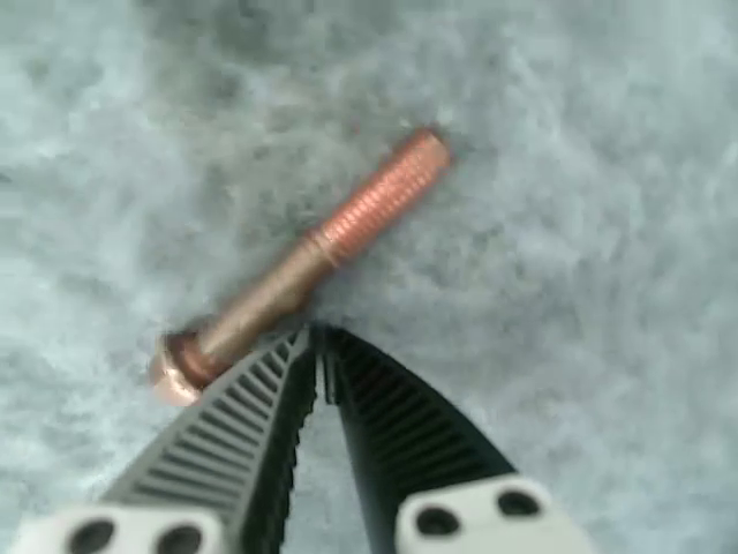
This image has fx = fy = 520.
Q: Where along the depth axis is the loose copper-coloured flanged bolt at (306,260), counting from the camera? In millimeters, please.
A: 105 millimeters.
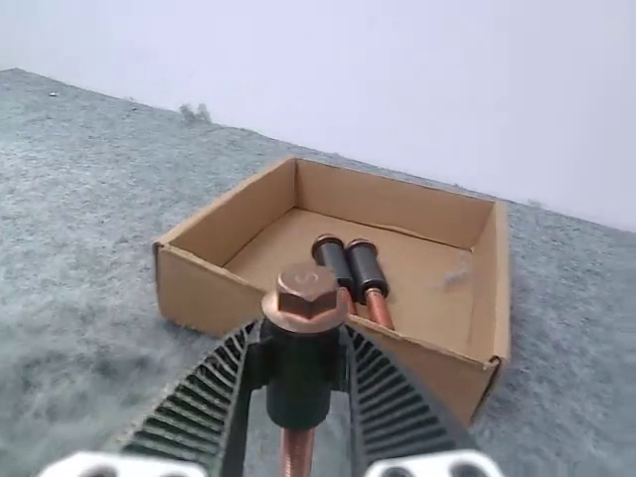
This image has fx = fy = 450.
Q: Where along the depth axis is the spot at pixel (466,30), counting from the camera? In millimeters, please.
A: 384 millimeters.
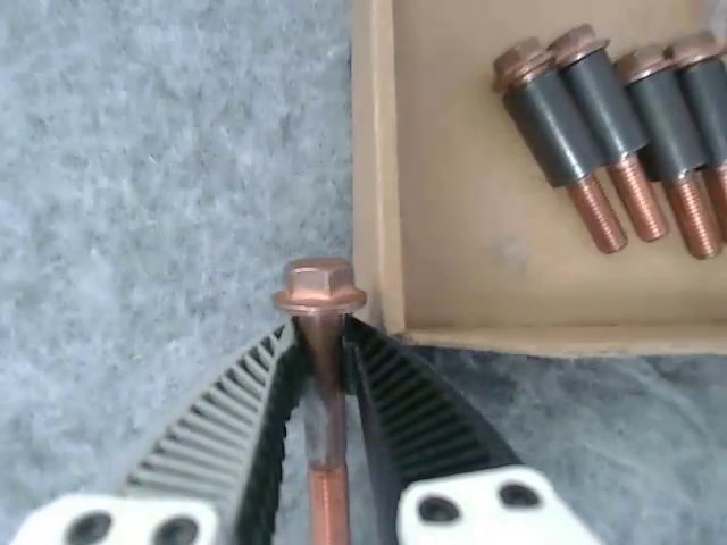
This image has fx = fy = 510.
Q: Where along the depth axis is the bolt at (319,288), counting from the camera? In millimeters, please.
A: 114 millimeters.
